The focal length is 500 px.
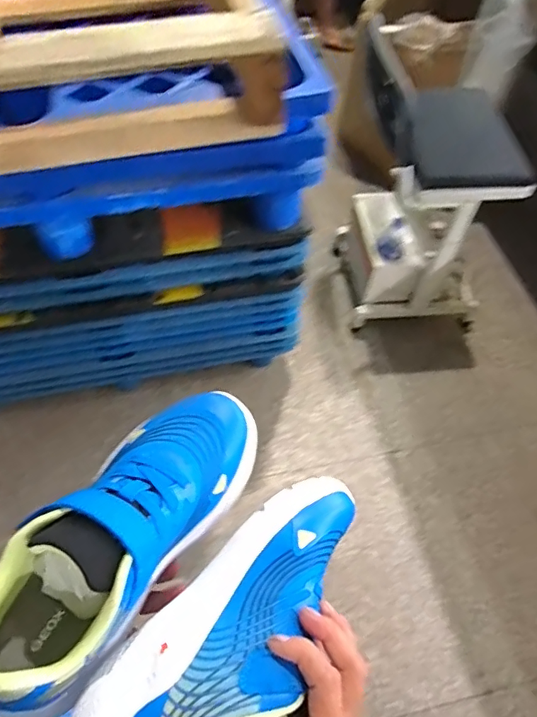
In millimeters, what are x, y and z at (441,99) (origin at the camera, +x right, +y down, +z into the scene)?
(423, -628, 1299)

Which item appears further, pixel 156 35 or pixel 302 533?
pixel 156 35

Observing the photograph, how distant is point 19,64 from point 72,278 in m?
0.444

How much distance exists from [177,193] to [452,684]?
1.197 m

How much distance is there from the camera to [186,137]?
2.517 feet

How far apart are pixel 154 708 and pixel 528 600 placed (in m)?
1.233

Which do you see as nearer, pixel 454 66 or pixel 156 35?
pixel 156 35

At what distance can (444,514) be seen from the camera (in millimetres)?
1309

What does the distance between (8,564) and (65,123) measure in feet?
2.270

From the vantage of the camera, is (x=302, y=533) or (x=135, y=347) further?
(x=135, y=347)

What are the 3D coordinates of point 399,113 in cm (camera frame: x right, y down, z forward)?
(27.1, -50.5, 109.9)

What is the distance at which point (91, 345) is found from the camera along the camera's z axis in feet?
3.945

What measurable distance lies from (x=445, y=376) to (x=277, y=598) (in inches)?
53.44

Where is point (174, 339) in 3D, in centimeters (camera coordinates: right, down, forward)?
(-23.8, -4.4, 126.7)

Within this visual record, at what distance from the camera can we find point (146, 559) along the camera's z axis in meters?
0.282

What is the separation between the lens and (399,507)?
130.5cm

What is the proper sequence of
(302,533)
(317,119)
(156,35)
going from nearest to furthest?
1. (302,533)
2. (156,35)
3. (317,119)

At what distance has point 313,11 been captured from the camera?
2446 mm

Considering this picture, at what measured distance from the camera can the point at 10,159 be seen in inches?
28.33

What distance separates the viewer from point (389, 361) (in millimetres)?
1610

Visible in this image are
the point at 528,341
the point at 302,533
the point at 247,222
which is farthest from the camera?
the point at 528,341

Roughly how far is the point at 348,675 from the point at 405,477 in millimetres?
1135

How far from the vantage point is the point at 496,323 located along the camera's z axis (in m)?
1.665
